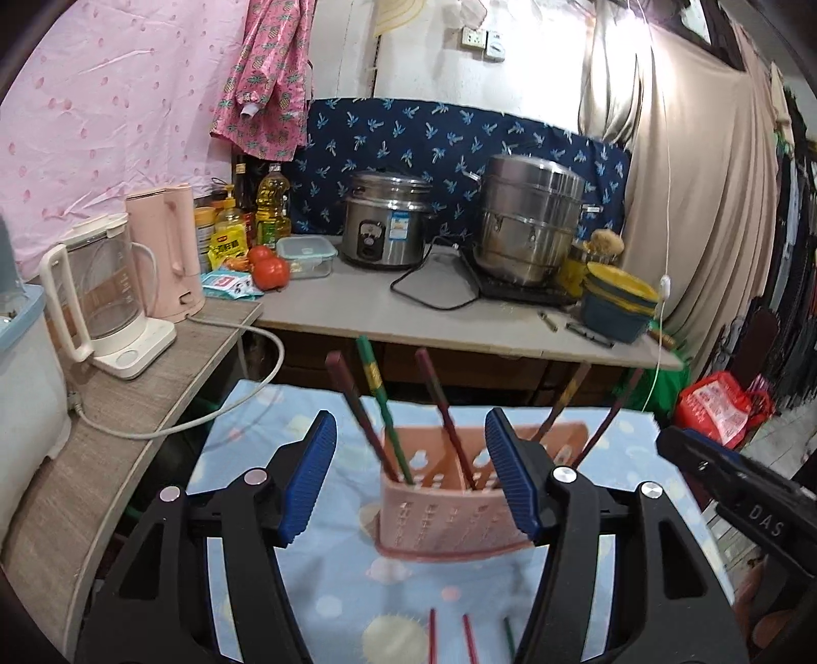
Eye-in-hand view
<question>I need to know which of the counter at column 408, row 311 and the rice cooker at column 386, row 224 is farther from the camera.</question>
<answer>rice cooker</answer>
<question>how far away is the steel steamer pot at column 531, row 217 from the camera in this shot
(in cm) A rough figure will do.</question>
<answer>67</answer>
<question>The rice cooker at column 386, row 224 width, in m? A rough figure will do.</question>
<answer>0.23</answer>
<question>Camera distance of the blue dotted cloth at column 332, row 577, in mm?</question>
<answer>231</answer>
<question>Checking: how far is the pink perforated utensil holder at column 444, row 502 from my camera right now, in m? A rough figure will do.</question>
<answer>0.20</answer>
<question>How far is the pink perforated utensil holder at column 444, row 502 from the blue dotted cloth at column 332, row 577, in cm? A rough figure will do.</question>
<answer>16</answer>
